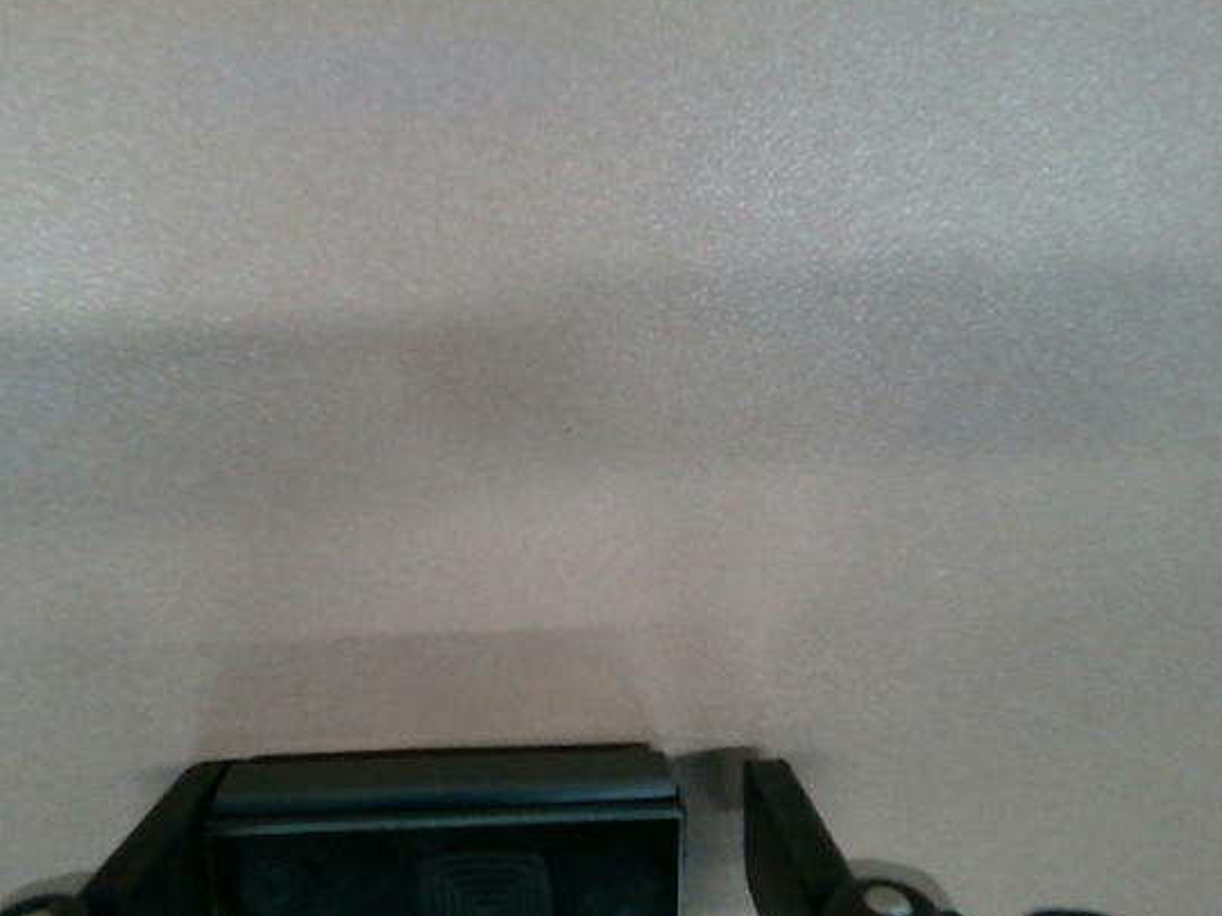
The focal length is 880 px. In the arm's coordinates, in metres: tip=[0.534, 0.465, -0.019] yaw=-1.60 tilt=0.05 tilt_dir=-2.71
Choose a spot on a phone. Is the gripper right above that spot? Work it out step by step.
Phone: at (447, 878)
Where the gripper would land: (492, 780)
Error right in the image ≈ -0.005 m
Error up in the image ≈ 0.003 m
Image right, in the arm's axes = (cos(yaw), sin(yaw)) = (cos(-1.60), sin(-1.60)) = (-0.029, -1.000)
Image up, in the arm's axes = (-sin(yaw), cos(yaw)) = (1.000, -0.029)
Move = error right · image right + error up · image up = -0.005 · (-0.029, -1.000) + 0.003 · (1.000, -0.029) = (0.003, 0.005) m
Target = tip + move = (0.534, 0.465) + (0.003, 0.005) = (0.537, 0.470) m
Length of the move = √(0.003² + 0.005²) = 0.006 m
Lined up (within 0.02 m)? 0.006 < 0.02, so yes
